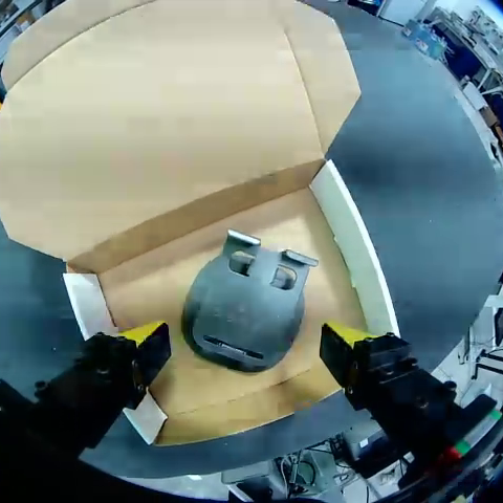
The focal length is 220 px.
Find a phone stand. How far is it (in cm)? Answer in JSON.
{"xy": [242, 315], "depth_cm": 13.2}
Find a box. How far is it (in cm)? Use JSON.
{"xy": [354, 246], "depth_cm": 13.4}
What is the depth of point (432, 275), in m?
0.163
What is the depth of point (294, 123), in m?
0.111
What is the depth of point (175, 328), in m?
0.148
